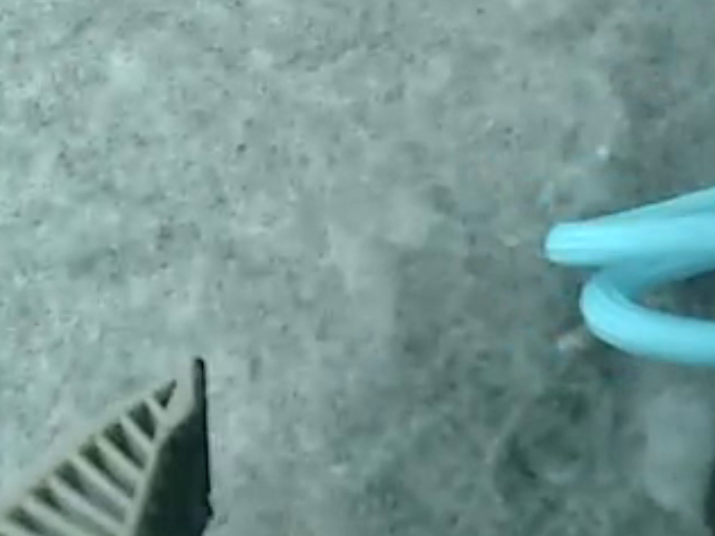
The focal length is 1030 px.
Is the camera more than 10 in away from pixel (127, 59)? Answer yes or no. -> No.
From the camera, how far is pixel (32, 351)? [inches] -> 6 in.
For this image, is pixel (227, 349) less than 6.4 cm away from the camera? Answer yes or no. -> No.
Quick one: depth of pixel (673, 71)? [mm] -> 155 mm.
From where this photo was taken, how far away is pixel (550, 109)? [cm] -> 16 cm.
